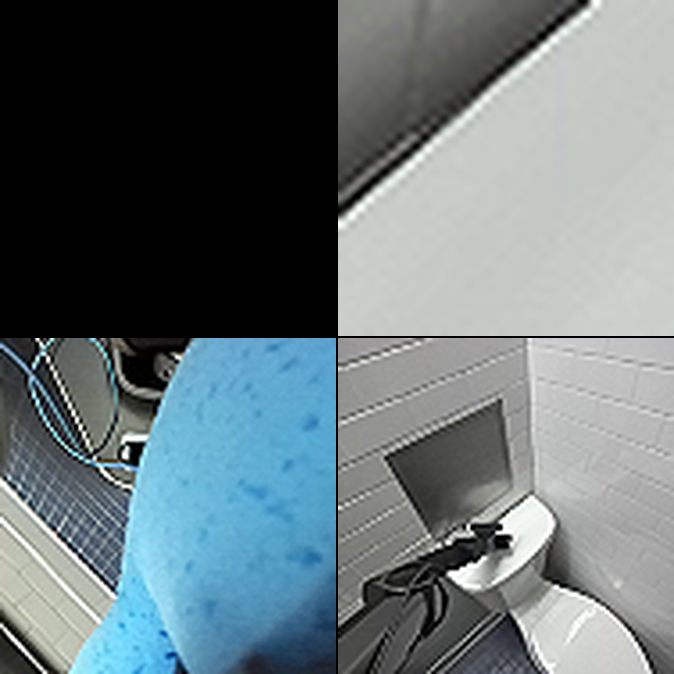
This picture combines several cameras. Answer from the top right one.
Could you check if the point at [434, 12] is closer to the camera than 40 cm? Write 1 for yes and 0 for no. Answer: 1
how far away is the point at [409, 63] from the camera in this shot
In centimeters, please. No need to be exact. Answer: 24
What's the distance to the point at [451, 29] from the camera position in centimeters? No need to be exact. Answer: 25
